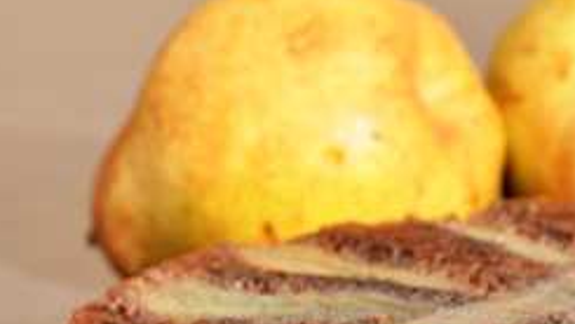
depth from camera for point (x=163, y=158)
Options: 0.37 m | 0.19 m | 0.70 m
Answer: 0.70 m
Which one is more distant from the lens: point (x=339, y=203) or point (x=393, y=261)?
Options: point (x=393, y=261) | point (x=339, y=203)
Answer: point (x=339, y=203)
What's the camera's distance to the yellow pear near (x=299, y=123)?
Options: 0.69 m | 0.43 m
Answer: 0.69 m
